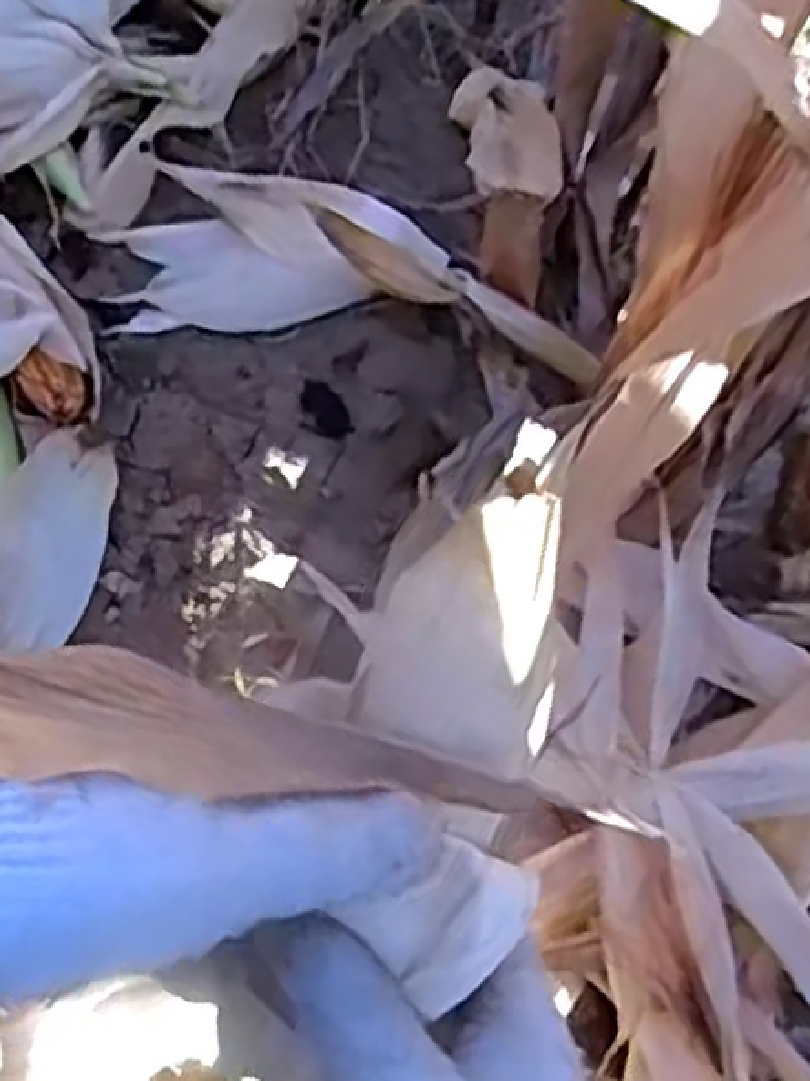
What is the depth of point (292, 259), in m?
0.933
